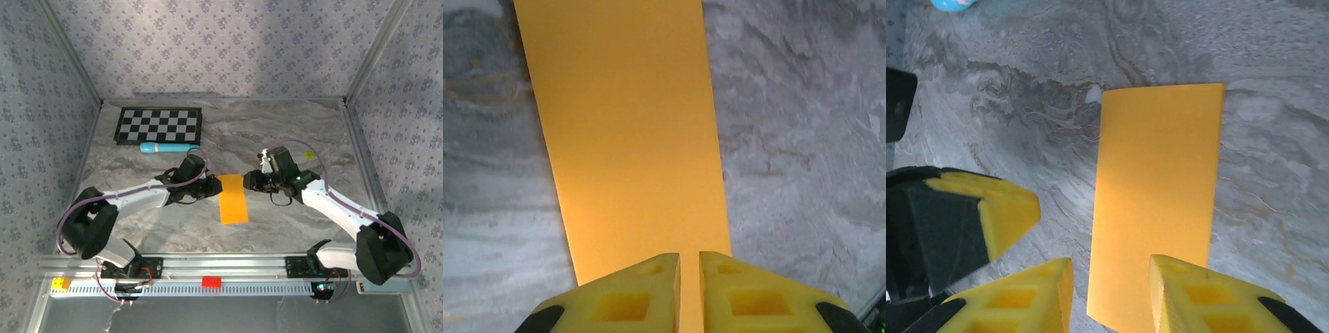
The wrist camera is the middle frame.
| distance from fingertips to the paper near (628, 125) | 82 mm |
